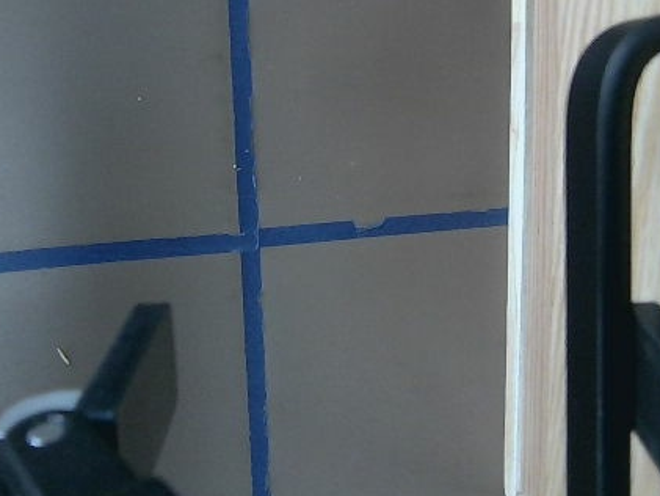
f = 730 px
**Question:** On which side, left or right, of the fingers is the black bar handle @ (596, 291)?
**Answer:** right

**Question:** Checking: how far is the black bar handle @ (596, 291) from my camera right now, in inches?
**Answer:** 5.2

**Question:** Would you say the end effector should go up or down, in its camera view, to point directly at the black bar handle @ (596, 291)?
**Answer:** up

